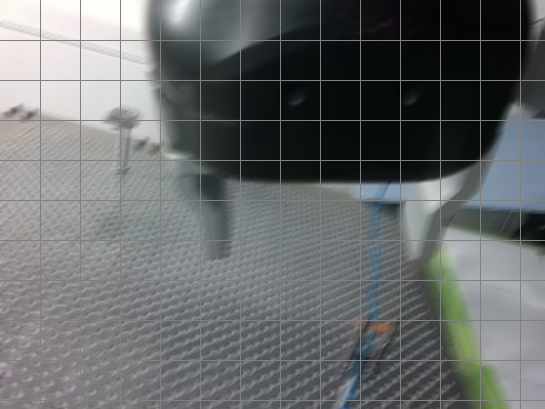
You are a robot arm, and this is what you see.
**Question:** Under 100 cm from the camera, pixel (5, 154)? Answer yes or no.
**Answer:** Yes

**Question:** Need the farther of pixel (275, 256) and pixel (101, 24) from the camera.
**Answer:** pixel (101, 24)

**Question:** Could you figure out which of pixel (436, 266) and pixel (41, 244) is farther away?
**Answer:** pixel (436, 266)

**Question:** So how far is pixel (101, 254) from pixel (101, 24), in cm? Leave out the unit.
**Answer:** 106.9

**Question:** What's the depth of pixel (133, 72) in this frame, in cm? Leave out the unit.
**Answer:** 143.5

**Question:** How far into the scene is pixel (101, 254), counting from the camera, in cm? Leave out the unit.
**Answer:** 68.3

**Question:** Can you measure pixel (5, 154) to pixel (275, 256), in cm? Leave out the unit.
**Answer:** 46.6

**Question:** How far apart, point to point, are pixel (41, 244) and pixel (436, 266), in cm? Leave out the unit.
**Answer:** 62.2

